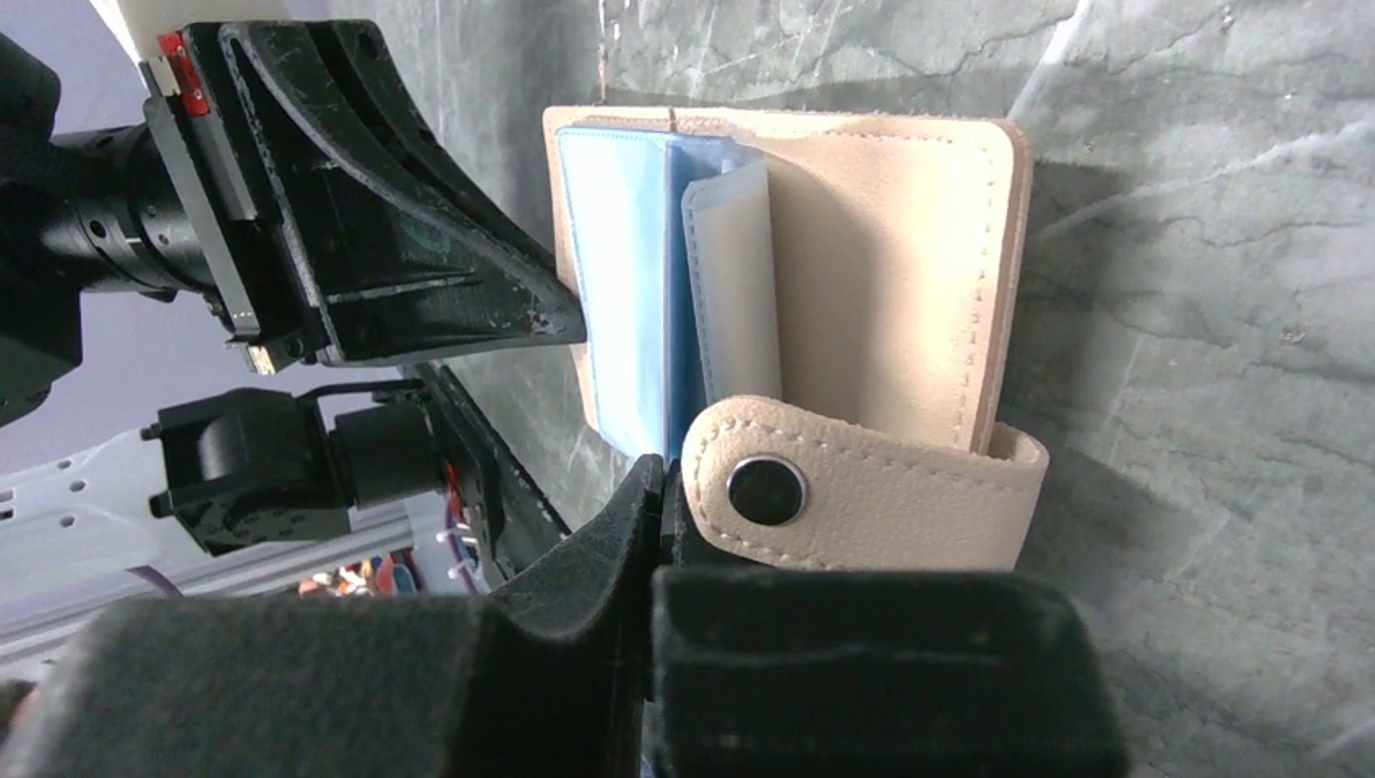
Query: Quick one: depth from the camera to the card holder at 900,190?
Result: 10.7 cm
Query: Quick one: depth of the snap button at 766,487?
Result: 9.9 cm
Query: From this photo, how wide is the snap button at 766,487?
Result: 1.1 cm
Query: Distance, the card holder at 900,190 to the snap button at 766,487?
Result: 4.9 cm
